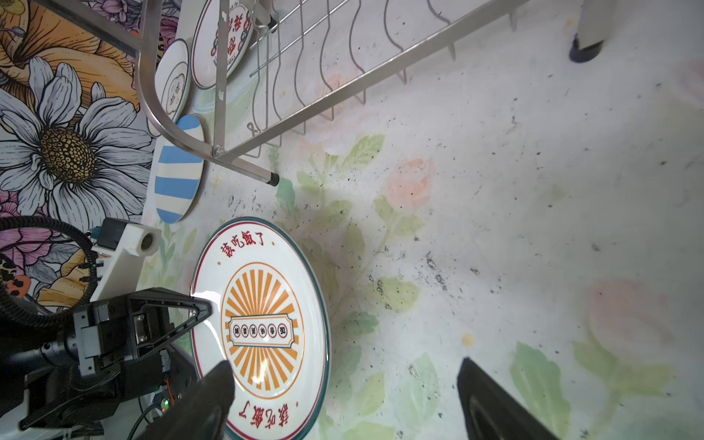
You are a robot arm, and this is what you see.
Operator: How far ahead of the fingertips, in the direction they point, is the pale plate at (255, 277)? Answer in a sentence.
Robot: Counting only the direction the gripper points, the pale plate at (255, 277) is ahead of the jaw tips by 14.5 cm.
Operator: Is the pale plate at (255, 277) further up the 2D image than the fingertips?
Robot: Yes.
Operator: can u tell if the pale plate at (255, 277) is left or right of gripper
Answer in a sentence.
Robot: With respect to the fingers, the pale plate at (255, 277) is located on the left.
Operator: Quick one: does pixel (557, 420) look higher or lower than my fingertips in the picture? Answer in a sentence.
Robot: Pixel (557, 420) is lower in the picture.
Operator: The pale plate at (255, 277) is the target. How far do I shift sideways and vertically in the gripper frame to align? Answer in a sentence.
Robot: The alignment correction needed for the pale plate at (255, 277) in gripper coordinates is 9.5 cm to the left and 6.7 cm down.
